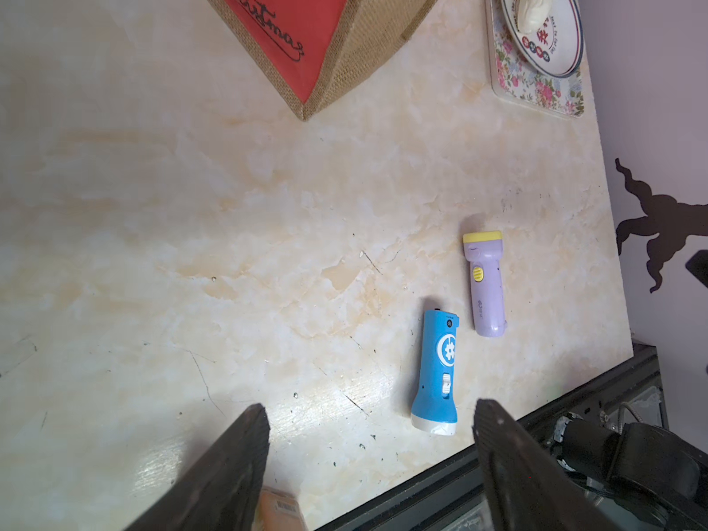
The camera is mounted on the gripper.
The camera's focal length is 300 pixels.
how much further forward from the fingertips to the white emblem
I need it in mm. Number only.
=> 185
how much further forward from the fingertips to the outer lilac flashlight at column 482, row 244
I need it in mm. Number only.
=> 260
Whether the white emblem is to the gripper's right. Answer yes or no.
=> yes
What left-right shift would put the TCP in line with the outer lilac flashlight, in mm? Number only. Count right as positive.
=> 135
